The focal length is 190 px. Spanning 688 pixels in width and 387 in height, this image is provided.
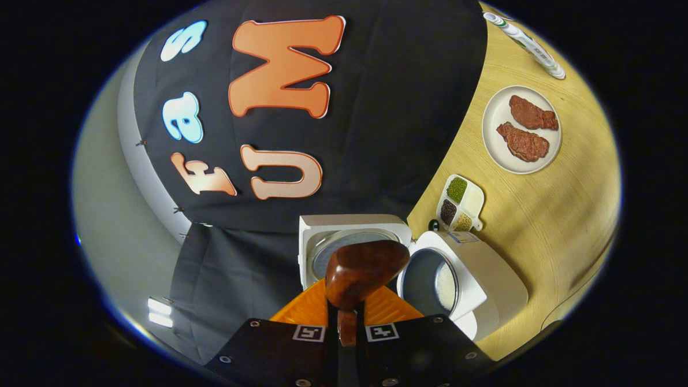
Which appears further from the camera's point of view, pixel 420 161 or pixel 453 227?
pixel 420 161

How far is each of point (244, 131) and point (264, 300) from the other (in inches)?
36.86

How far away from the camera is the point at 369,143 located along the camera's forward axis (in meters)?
0.545

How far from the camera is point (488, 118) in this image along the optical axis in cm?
28.8

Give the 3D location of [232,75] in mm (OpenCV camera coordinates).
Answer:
(-315, -377, 345)

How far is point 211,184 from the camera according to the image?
628 mm

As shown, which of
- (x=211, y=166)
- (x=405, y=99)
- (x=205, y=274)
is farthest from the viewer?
(x=205, y=274)

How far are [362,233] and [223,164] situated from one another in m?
0.569

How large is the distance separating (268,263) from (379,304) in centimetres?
104.4

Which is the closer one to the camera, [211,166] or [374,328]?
[374,328]

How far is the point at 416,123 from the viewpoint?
1.620 feet

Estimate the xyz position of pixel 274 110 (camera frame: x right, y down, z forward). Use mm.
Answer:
(-197, -267, 447)

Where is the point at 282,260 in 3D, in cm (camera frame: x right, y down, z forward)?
(-34.9, 43.3, 95.4)

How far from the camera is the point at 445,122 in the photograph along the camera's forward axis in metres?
0.486

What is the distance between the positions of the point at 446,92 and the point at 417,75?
111 millimetres

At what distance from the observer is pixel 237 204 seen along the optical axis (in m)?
0.709

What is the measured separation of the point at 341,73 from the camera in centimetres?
38.2

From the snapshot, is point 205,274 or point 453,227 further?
point 205,274

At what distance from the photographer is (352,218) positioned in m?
0.293

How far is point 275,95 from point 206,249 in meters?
1.088

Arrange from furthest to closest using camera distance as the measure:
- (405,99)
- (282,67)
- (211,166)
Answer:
(211,166)
(405,99)
(282,67)

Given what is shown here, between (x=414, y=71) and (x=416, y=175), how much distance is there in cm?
41.0

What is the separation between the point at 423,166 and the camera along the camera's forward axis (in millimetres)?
613
